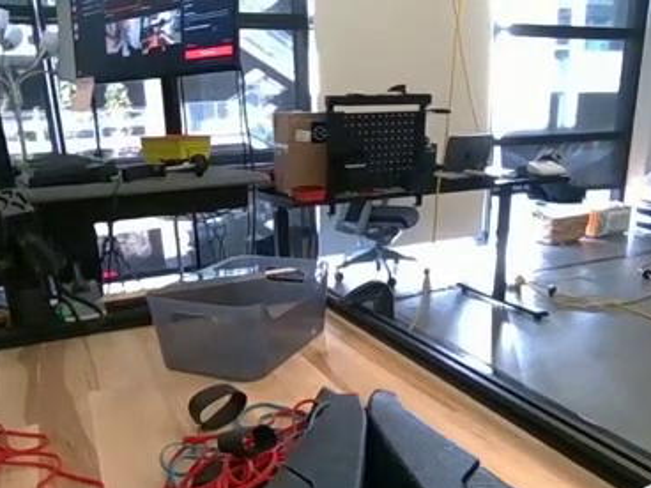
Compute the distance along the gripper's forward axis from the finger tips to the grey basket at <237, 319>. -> 41.6 centimetres along the approach axis.
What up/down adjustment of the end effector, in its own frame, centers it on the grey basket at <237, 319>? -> Move 13.4 centimetres down.
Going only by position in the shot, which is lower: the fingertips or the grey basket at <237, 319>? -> The fingertips are lower in the shot.
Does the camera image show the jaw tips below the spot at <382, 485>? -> No.
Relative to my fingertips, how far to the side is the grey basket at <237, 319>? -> 8.4 centimetres to the left.
